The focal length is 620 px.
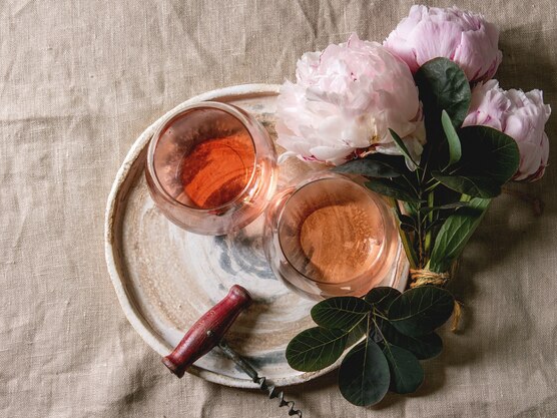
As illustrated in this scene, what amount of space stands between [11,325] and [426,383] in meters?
0.45

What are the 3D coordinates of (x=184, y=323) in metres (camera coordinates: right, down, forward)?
(-0.10, 0.12, 0.64)

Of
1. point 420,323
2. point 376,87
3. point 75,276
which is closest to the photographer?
point 376,87

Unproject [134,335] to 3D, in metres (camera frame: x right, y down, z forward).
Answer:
(-0.16, 0.14, 0.67)

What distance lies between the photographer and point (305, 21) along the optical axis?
0.67 m

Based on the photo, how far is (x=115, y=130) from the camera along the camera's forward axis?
68cm

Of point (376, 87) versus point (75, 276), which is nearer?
point (376, 87)

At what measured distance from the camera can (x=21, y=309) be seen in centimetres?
68

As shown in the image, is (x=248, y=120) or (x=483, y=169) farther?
(x=248, y=120)

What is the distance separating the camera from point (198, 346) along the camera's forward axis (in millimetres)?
599

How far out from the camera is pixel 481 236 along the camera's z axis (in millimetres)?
653

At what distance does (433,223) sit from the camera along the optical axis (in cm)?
57

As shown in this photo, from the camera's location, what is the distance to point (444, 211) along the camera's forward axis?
0.58m

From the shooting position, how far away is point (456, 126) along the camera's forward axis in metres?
0.49

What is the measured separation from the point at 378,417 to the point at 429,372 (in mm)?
72

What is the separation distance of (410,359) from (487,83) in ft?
0.87

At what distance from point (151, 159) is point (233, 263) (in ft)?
0.46

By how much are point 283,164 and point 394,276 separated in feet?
0.53

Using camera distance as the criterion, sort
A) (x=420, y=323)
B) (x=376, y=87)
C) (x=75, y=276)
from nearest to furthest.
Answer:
(x=376, y=87), (x=420, y=323), (x=75, y=276)

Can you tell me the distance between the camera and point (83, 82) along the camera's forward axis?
68 cm

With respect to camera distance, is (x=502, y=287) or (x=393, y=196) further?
(x=502, y=287)

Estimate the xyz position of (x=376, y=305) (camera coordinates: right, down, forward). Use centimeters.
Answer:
(9, 9, 57)

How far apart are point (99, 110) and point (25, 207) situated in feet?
0.44
